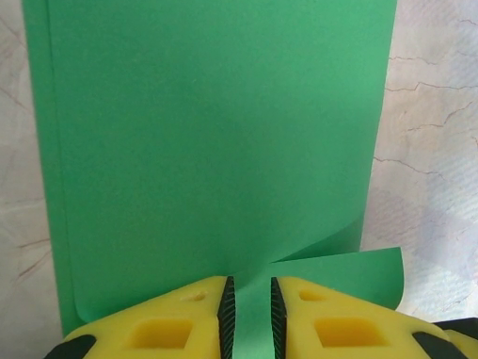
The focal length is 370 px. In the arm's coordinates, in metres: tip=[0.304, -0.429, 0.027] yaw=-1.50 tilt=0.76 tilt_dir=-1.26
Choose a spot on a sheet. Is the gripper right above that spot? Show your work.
Sheet: pixel (216, 97)
Going straight down, the gripper lands at: (237, 285)
Offset right in the picture: about -0.006 m
Offset up in the picture: about 0.049 m
Picture right, in the arm's axes = (cos(yaw), sin(yaw)) = (cos(-1.50), sin(-1.50)) = (0.071, -0.997)
Picture up, in the arm's axes = (-sin(yaw), cos(yaw)) = (0.997, 0.071)
Move = offset right * picture right + offset up * picture up = -0.006 * (0.071, -0.997) + 0.049 * (0.997, 0.071) = (0.048, 0.009) m
Goal = tip + move = (0.304, -0.429) + (0.048, 0.009) = (0.352, -0.420) m
Distance to move = sqrt(0.048^2 + 0.009^2) = 0.049 m
Lined up (within 0.02 m)? 0.049 >= 0.02, so no
